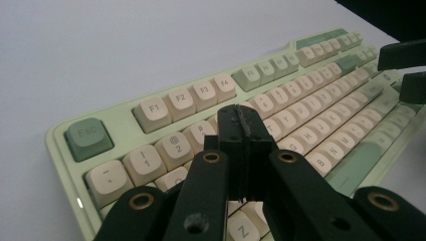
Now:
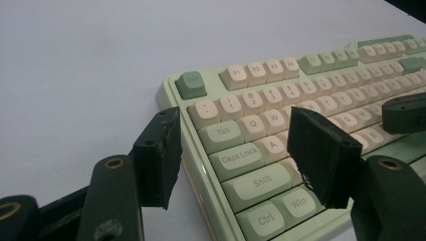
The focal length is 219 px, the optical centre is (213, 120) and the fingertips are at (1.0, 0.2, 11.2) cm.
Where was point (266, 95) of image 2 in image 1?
[195, 135]
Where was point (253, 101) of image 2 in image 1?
[178, 148]
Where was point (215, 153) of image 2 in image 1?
out of view
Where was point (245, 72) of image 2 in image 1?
[166, 106]
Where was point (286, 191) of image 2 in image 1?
out of view
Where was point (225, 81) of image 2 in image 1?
[141, 120]
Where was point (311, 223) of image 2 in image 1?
out of view
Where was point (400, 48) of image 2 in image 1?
[336, 46]
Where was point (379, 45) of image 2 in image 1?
[316, 45]
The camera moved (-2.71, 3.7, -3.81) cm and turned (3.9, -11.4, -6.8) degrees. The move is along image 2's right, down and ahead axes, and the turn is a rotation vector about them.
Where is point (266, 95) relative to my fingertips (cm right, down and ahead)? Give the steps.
Same point in image 1: (195, 135)
Lens distortion: small
With the camera's turn undone = (195, 135) rotated by (-3.9, 11.4, 6.8) degrees = (236, 150)
Shift in y = 150 − 95 = 55 px
Pixels from centre = 150 − 120 = 30 px
Depth = (focal length × move down − pixels from centre × move ahead) ÷ shift = (219 × 3.7 − 30 × (-3.81)) ÷ 55 = (810.3 − (-114.3)) ÷ 55 = 924.6 ÷ 55 = 16.8 cm
Right of the camera = (x − centre x) × depth ÷ focal length = (266 − 213) × 16.8 ÷ 219 = 4.1 cm
Down from the camera = (y − centre y) × depth ÷ focal length = (95 − 120) × 16.8 ÷ 219 = -1.9 cm
From the fingertips = (right, down, depth) − fingertips = (4.1, -1.9, 16.8) − (1.0, 0.2, 11.2) = (3.1, -2.1, 5.6) cm
Between the fingers? no
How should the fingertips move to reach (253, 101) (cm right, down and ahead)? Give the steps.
Same point in image 1: (178, 148)
Lens distortion: small
With the camera's turn undone = (178, 148) rotated by (-3.9, 11.4, 6.8) degrees = (218, 161)
Shift in y = 161 − 101 = 60 px
Pixels from centre = 161 − 120 = 41 px
Depth = (focal length × move down − pixels from centre × move ahead) ÷ shift = (219 × 3.7 − 41 × (-3.81)) ÷ 60 = (810.3 − (-156.21)) ÷ 60 = 966.51 ÷ 60 = 16.1 cm
Right of the camera = (x − centre x) × depth ÷ focal length = (253 − 213) × 16.1 ÷ 219 = 2.9 cm
Down from the camera = (y − centre y) × depth ÷ focal length = (101 − 120) × 16.1 ÷ 219 = -1.4 cm
From the fingertips = (right, down, depth) − fingertips = (2.9, -1.4, 16.1) − (1.0, 0.2, 11.2) = (1.9, -1.6, 4.9) cm
Between the fingers? no
